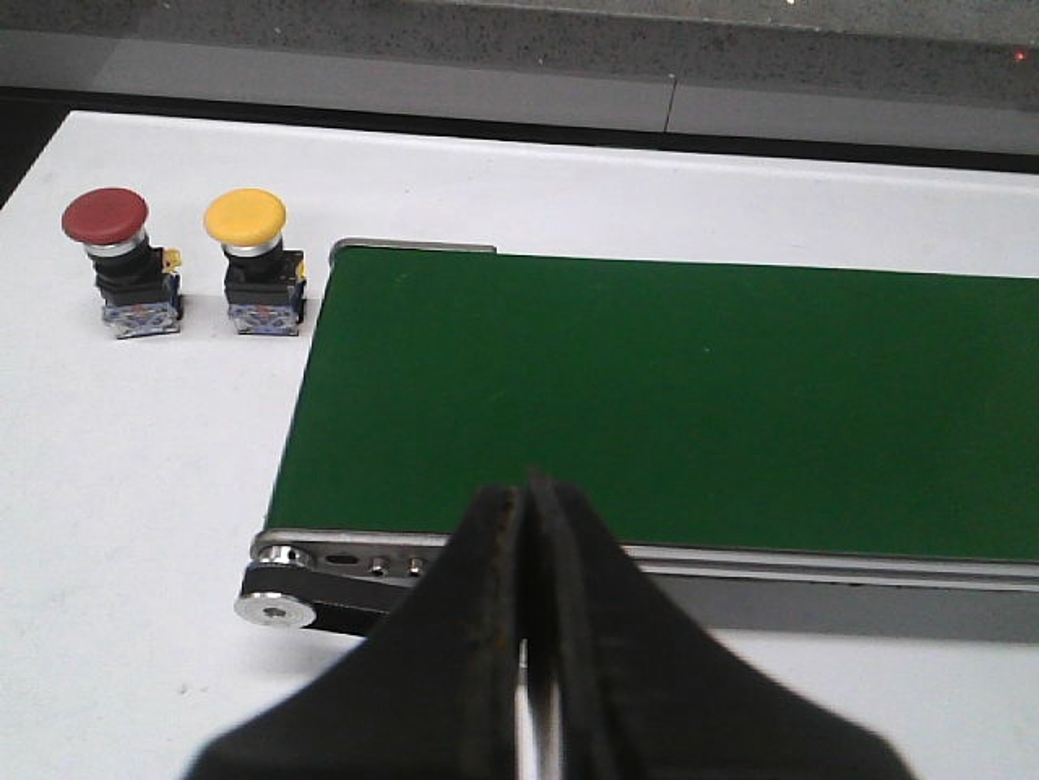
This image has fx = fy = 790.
Suppose the image is mirrored across its horizontal midline. Is the red-capped button @ column 109, row 215 then left or right of centre? -> left
To centre the yellow button @ column 244, row 218 in a zoomed-in view, which direction should the image itself be dragged, left or right? -> right
